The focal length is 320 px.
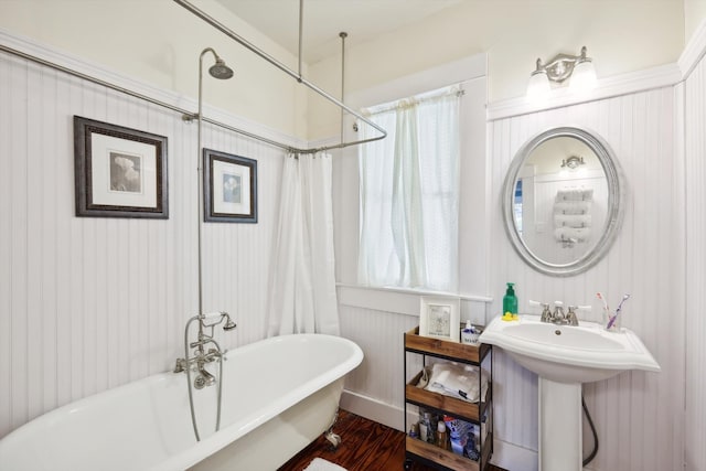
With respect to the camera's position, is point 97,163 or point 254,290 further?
point 254,290

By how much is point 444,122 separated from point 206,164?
1.51 metres

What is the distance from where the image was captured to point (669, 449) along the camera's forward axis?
1496 mm

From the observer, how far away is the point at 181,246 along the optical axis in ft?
6.07

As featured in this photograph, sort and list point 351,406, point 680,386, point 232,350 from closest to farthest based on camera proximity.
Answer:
point 680,386 < point 232,350 < point 351,406

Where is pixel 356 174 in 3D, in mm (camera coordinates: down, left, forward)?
(-461, -29, 2434)

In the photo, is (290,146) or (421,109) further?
(290,146)

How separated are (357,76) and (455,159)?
1.07 m

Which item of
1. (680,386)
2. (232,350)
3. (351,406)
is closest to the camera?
(680,386)

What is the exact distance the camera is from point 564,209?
174cm

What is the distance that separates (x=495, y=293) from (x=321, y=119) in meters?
1.87

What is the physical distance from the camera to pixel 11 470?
1.10 metres

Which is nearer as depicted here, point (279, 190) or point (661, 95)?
point (661, 95)

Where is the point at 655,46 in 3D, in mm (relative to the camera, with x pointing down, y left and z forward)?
(-900, -1444, 1528)

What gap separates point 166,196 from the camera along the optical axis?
1.76 meters

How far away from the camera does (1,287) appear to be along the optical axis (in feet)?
4.14

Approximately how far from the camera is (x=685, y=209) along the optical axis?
1448mm

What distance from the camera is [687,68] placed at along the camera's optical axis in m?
1.40

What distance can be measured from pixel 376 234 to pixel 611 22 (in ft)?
5.59

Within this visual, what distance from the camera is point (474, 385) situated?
67.9 inches

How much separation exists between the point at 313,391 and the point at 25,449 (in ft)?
3.55

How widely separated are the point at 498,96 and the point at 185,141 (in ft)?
6.10

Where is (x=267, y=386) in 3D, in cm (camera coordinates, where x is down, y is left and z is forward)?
(99, 56, 209)
